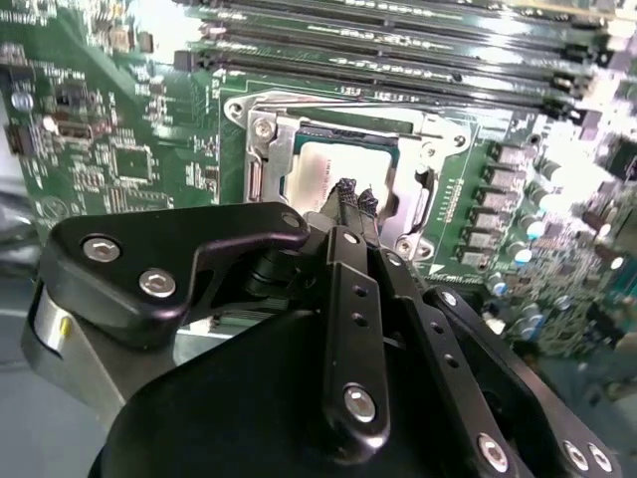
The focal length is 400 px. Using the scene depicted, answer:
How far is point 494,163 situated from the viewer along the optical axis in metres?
0.170

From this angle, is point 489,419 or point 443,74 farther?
point 443,74

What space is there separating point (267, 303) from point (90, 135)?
106 millimetres

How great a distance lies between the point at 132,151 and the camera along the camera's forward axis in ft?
0.562

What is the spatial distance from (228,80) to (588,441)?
0.158m

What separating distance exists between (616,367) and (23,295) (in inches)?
12.87

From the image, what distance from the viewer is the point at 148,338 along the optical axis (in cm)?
6.9

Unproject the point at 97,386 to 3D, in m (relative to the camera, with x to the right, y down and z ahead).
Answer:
(-0.038, 0.026, 0.067)

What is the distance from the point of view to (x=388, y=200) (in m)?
0.172

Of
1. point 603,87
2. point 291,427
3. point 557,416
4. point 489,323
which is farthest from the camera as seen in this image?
point 489,323

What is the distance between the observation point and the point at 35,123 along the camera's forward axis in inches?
6.54

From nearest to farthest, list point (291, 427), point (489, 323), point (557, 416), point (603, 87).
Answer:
point (291, 427) < point (557, 416) < point (603, 87) < point (489, 323)

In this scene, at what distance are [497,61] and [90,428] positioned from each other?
22.0cm

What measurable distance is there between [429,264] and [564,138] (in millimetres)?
81

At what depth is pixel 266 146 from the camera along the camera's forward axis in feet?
0.546

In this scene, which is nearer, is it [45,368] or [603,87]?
[45,368]

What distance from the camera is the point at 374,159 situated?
16.2 cm

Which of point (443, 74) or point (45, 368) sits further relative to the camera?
point (443, 74)

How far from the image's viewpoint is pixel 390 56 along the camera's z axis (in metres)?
0.148

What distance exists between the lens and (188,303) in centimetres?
7.2

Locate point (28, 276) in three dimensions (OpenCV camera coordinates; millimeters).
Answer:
(-167, 23, 226)

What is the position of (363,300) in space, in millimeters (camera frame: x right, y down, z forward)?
(11, 14, 89)

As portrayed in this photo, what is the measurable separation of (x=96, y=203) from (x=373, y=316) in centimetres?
15.6
